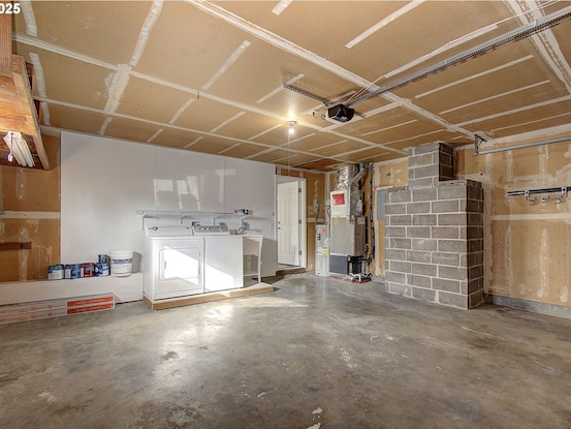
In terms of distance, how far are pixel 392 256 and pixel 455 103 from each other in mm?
2670

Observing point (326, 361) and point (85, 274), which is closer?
point (326, 361)

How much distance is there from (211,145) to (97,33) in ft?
9.50

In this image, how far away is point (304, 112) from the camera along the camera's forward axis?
346cm

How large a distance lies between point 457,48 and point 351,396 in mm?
2623

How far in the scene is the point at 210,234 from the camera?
499 cm

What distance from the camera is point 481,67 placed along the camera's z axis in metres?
2.37

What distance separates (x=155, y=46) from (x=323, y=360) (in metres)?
2.84

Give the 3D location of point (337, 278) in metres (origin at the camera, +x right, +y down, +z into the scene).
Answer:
(1.10, 1.35, 6.19)

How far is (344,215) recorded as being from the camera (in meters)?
6.02

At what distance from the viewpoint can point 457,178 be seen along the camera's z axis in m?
4.77

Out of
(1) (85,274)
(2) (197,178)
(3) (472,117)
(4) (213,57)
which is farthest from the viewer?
(2) (197,178)

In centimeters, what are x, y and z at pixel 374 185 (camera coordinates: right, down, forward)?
(188, -61, 614)

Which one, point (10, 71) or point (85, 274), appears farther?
point (85, 274)

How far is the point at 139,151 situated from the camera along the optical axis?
4999 mm

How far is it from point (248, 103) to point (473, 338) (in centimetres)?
345

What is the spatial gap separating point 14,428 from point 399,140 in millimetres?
4817

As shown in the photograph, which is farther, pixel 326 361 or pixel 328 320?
pixel 328 320

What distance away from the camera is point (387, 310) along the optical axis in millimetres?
3970

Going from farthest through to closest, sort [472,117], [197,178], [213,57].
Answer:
[197,178] → [472,117] → [213,57]

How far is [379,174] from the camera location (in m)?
6.05

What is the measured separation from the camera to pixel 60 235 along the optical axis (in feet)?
14.5

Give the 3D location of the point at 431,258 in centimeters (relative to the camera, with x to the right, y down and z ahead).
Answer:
(222, 68, 439)
